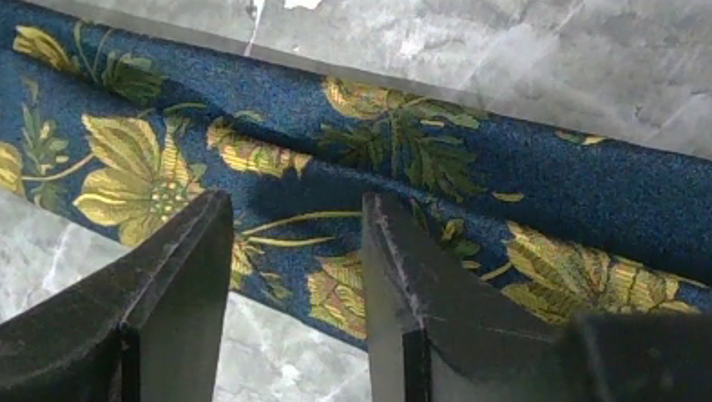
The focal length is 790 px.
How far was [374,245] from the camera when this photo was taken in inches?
4.68

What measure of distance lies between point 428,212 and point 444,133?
1.5 cm

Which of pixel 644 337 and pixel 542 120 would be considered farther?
pixel 542 120

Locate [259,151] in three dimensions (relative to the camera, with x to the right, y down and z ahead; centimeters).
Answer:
(-1.9, -1.0, 15.3)

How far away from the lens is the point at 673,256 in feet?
0.419

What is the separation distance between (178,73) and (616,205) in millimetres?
92

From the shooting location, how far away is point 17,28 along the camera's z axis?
180 millimetres

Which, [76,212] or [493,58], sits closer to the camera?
[493,58]

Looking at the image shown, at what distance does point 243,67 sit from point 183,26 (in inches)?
0.87

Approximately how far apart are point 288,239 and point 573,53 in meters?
0.064

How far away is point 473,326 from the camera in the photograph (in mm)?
84

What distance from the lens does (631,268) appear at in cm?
13.0

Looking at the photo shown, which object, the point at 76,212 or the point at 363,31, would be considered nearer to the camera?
the point at 363,31

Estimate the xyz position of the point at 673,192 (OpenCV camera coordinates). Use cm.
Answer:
(5.0, -0.2, 12.5)

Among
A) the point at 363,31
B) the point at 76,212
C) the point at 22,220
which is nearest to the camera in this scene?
the point at 363,31

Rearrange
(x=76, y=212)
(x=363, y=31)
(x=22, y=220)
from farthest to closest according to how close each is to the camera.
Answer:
(x=22, y=220) > (x=76, y=212) > (x=363, y=31)

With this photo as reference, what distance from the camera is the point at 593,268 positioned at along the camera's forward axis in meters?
0.132

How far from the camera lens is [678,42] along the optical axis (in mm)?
125

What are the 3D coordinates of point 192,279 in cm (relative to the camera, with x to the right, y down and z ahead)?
(-2.2, 1.1, 10.9)

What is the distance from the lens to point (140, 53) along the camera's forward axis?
0.553 feet

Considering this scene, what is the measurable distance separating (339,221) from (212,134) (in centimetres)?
3.1

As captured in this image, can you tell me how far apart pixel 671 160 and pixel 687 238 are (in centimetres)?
1.2

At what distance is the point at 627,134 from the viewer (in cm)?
13.3
